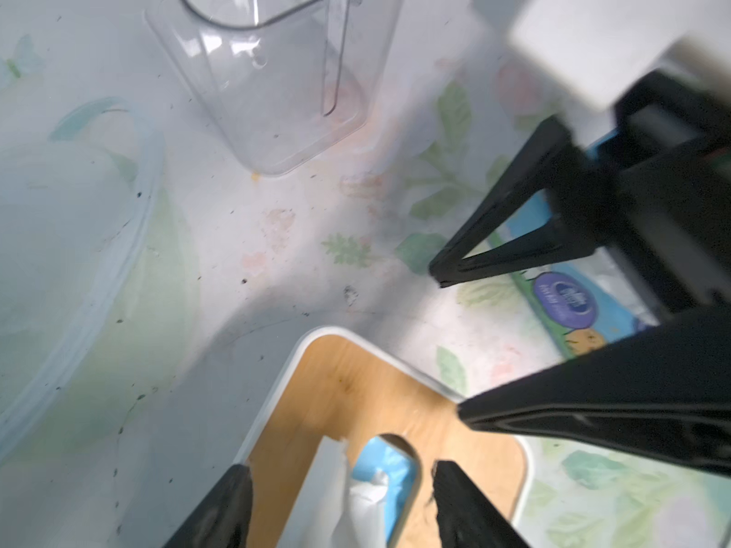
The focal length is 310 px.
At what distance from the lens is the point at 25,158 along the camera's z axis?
194 millimetres

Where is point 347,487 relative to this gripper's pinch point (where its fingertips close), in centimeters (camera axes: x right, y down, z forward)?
(-0.1, 2.7, 3.1)

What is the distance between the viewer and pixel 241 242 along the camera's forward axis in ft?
0.681

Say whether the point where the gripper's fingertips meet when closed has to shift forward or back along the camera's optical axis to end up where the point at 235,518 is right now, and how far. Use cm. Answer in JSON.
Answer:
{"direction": "back", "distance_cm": 1.9}

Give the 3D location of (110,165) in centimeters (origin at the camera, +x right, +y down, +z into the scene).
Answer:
(-17.6, -6.9, 20.3)

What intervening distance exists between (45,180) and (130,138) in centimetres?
6.0

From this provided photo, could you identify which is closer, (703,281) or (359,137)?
(703,281)

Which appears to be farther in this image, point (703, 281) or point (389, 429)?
point (389, 429)

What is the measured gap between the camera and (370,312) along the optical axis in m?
0.213

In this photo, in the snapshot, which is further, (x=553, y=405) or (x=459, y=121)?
(x=459, y=121)

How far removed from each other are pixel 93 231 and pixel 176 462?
0.150 metres

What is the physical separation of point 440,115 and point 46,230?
0.289 m

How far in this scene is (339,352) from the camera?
0.136 metres

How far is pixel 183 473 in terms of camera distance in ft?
0.567

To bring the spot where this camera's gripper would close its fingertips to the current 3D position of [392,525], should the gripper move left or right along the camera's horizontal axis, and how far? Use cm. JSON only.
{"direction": "right", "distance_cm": 1.8}

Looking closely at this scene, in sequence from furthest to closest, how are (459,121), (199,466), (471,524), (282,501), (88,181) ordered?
(459,121) > (88,181) > (199,466) > (282,501) > (471,524)

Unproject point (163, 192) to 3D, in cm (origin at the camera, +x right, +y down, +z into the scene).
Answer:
(-14.0, -5.2, 20.6)

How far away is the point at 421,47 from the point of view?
0.266 m

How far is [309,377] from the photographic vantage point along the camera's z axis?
13.1 centimetres

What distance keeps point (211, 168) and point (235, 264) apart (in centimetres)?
6.8

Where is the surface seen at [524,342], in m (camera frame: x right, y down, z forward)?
(0.114, 0.047, 0.228)

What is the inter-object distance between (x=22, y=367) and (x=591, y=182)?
12.23 inches

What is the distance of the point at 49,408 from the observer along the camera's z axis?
16.7 centimetres

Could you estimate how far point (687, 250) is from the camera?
93 mm

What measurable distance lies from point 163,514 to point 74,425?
0.242 ft

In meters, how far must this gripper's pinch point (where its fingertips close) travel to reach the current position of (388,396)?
0.047

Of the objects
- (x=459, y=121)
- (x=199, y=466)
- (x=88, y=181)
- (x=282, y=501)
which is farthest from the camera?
(x=459, y=121)
